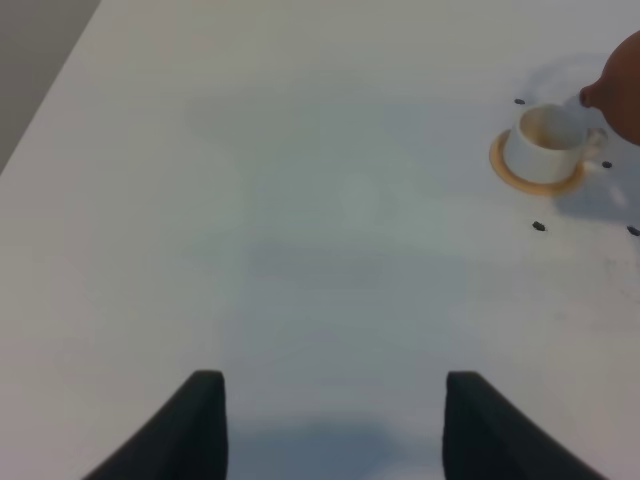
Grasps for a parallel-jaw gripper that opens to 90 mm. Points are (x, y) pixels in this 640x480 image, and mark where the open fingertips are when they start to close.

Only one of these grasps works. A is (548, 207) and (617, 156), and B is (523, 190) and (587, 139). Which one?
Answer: B

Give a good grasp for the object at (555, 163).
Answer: [[492, 140], [594, 171]]

